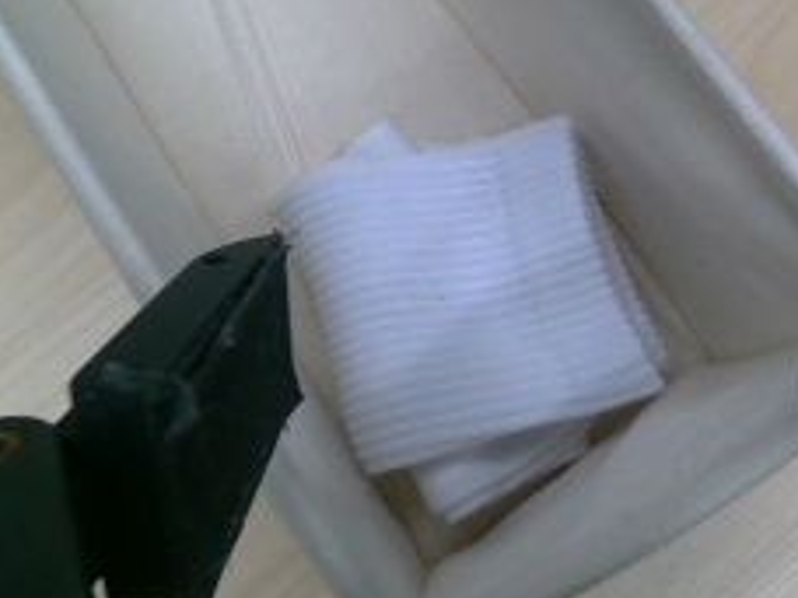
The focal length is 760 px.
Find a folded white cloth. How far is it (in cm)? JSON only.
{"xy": [474, 305], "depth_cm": 17.8}
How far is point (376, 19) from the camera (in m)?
0.242
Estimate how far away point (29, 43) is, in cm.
13.9
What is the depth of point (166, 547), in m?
0.068
